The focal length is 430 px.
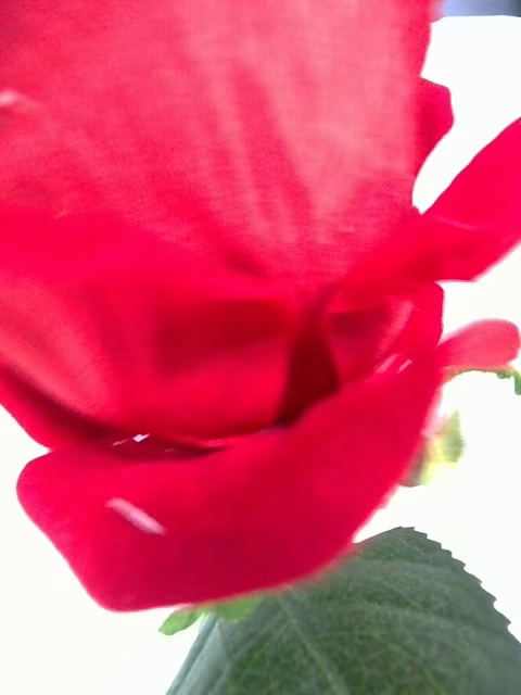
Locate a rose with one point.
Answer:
(249, 326)

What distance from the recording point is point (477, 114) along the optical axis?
359 mm
